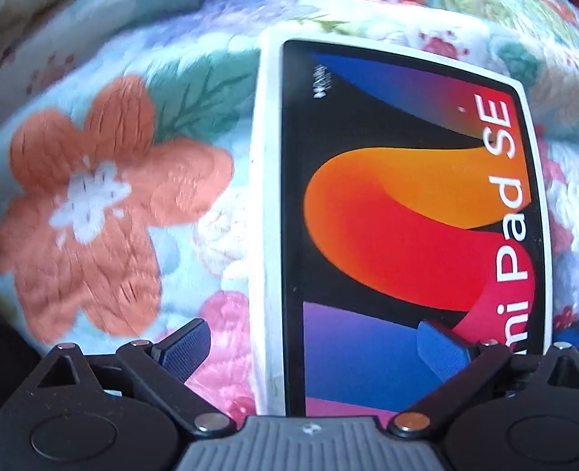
As the crow flies, the white tablet box seen at x=402, y=217 to the floral quilt seen at x=92, y=199 is 186 millimetres.
Pixel x=119, y=94 lies at a distance from pixel x=366, y=251 of about 171 millimetres.
Looking at the floral quilt seen at x=92, y=199 and pixel x=520, y=460, what sits nearer the lens is pixel x=520, y=460.
Relative to the camera, pixel x=121, y=275 sits at a depth of 181 millimetres.
The distance separating pixel x=537, y=443 and pixel x=121, y=275 is roughly 201 millimetres.
